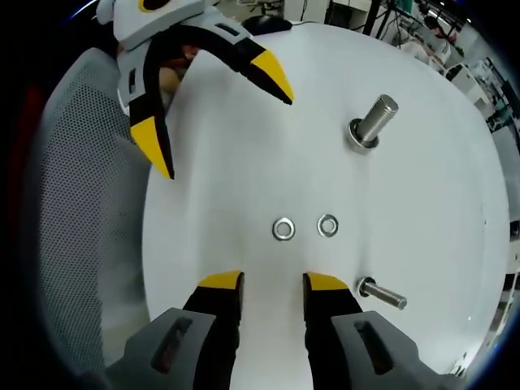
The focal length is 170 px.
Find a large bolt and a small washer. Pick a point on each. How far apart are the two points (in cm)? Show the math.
Large bolt: pixel (361, 132), depth ~ 13.1 cm
Small washer: pixel (326, 218), depth ~ 14.1 cm
Offset across the image ~ 8.6 cm
Depth offset = 14.1 - 13.1 = 1.0 cm
Distance = sqrt(offset across the image**2 + depth offset**2) = sqrt(8.6**2 + 1.0**2) = 8.7 cm
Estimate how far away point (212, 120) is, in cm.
16.7
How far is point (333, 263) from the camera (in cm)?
13.2
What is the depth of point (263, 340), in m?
0.119
